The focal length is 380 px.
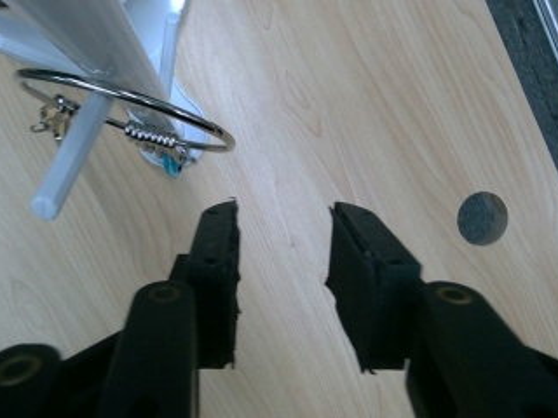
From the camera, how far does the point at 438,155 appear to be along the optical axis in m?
0.345

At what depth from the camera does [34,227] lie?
11.27 inches

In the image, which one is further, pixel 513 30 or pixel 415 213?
pixel 513 30

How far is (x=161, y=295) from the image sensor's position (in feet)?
0.220

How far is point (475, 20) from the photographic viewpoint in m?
0.343

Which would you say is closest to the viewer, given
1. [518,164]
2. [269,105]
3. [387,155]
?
[269,105]

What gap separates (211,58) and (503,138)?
0.268 meters

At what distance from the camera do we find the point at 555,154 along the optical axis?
105.7cm

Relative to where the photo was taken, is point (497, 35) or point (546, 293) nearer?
point (497, 35)

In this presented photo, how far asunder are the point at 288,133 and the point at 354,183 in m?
0.072

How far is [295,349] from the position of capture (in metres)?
0.334

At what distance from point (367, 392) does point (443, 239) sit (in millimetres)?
155

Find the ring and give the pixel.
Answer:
(136, 107)

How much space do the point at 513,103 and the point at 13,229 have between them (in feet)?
1.446

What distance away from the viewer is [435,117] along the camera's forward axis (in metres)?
0.342

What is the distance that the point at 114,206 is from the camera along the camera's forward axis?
11.69 inches

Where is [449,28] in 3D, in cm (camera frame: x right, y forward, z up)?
(14.7, 33.9, 15.7)

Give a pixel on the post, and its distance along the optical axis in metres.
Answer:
(70, 171), 0.098 metres

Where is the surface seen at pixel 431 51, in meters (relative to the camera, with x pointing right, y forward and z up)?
(0.132, 0.337, 0.137)
